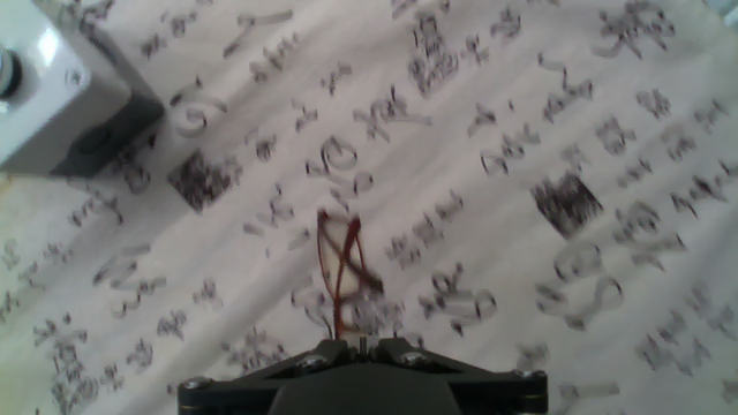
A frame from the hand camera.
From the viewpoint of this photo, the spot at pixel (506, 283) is 327 mm away.
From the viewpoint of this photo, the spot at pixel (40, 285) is 343 mm away.
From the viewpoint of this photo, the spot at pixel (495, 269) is 328 mm away.
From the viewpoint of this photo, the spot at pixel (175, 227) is 339 mm away.
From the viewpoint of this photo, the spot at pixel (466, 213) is 329 mm away.
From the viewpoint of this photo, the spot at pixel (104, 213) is 341 mm away.
